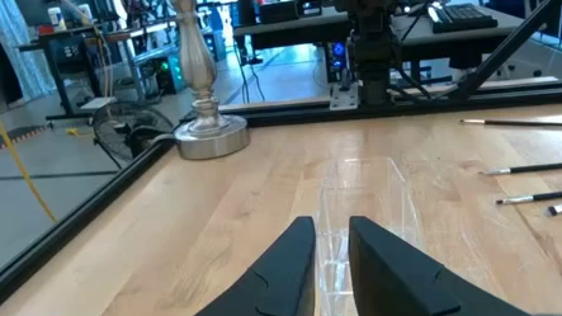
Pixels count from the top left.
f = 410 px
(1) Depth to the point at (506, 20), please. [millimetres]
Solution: 1163 mm
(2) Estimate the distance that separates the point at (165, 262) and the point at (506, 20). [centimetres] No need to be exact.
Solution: 118 cm
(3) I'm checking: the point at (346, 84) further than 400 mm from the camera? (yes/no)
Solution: yes
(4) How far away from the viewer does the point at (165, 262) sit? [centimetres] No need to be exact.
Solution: 43 cm
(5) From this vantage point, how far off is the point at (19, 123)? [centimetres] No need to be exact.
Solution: 500 cm
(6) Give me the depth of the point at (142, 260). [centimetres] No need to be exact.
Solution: 43 cm
